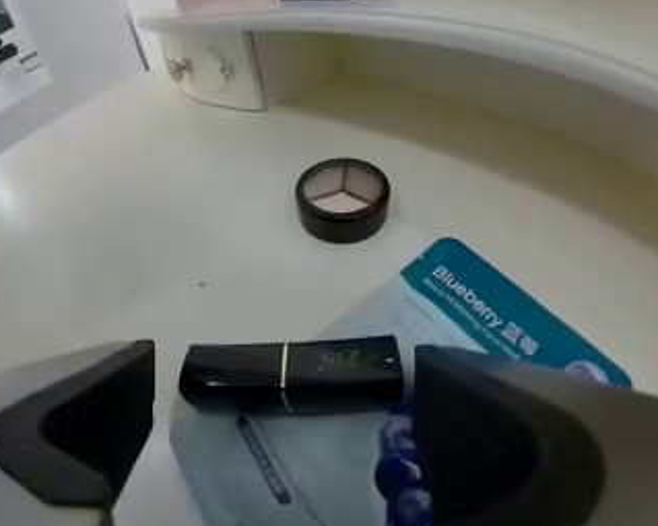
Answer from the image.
In this picture, how far from the camera is the round eyeshadow pot? No need to be exact. Reply in plain English.
=> Measured from the camera, the round eyeshadow pot is 16 centimeters away.
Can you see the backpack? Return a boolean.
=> False
Tell me the distance from the camera to the blue sheet-mask packet at <475, 320>. No need to be exact. Reply in plain English.
=> The depth of the blue sheet-mask packet at <475, 320> is 13 centimeters.
Find the black lipstick tube and give the pixel.
=> <289, 374>
